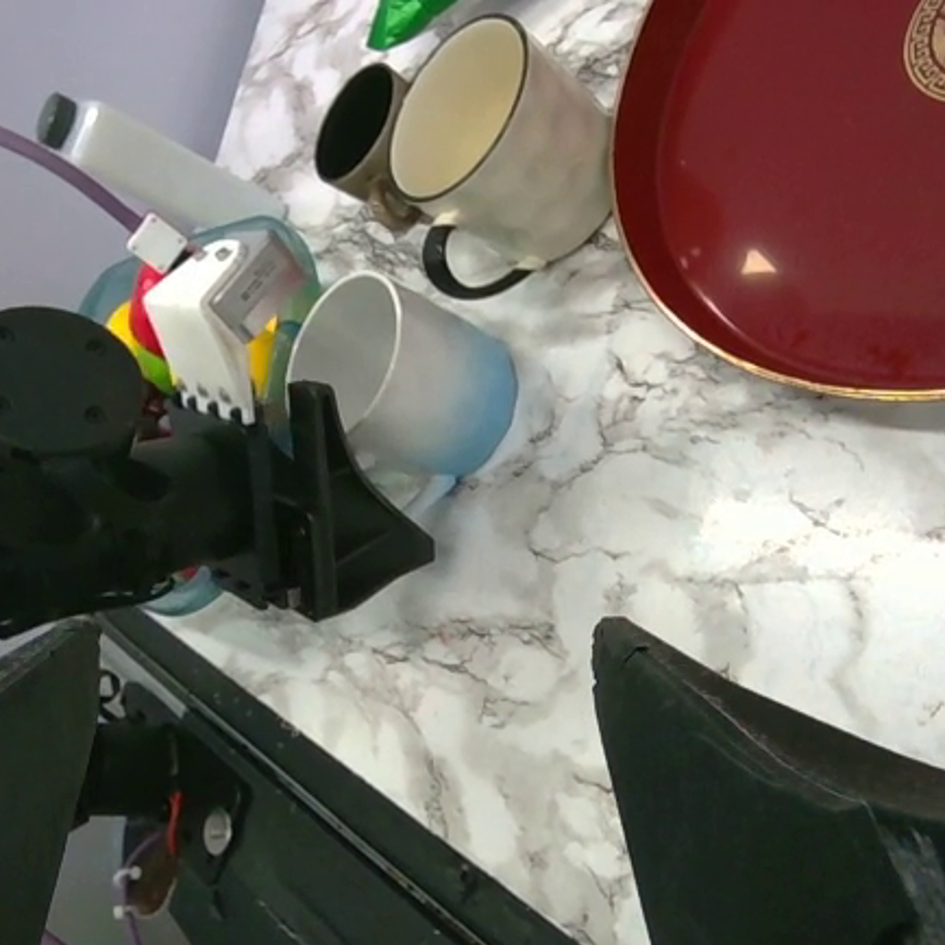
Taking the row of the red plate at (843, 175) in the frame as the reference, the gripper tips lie below it.
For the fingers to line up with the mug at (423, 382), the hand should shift 2.9 cm right.
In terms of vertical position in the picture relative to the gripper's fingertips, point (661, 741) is further down.
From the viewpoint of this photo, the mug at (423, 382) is 39.6 cm away.
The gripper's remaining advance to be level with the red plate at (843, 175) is 23.5 cm.
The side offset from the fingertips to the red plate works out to 19.0 cm right.
